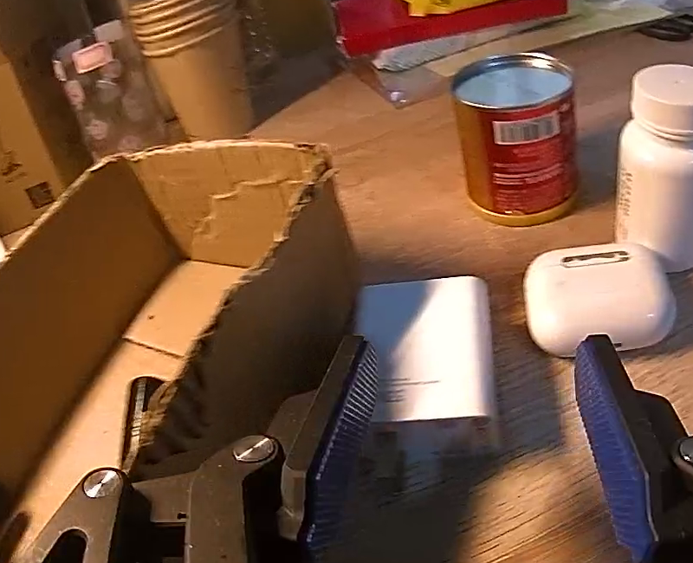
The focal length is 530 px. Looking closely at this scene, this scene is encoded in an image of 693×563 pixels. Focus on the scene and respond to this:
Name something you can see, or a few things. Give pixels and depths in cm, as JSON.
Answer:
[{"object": "white charger", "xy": [425, 343], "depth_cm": 16.7}]

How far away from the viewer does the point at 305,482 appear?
80 mm

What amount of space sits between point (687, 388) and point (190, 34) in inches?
12.77

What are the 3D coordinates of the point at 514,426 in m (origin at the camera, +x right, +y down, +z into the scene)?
(0.053, 0.049, 0.166)

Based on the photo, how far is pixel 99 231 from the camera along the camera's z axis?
0.231 metres

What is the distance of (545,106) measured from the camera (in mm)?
191

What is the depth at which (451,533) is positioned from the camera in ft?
0.483

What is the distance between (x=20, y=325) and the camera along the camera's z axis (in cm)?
19.9

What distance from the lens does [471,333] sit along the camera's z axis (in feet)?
0.539

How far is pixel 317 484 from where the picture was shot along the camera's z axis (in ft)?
0.265

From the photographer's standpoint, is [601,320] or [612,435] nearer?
[612,435]

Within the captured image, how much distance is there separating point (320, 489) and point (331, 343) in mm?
117

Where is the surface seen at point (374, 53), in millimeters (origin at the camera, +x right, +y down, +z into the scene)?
(17, -171, 379)

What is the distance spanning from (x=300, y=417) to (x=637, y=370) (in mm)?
125

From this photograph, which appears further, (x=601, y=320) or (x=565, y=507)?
(x=601, y=320)

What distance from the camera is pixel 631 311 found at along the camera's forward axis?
6.20 inches

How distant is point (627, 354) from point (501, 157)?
3.77 inches
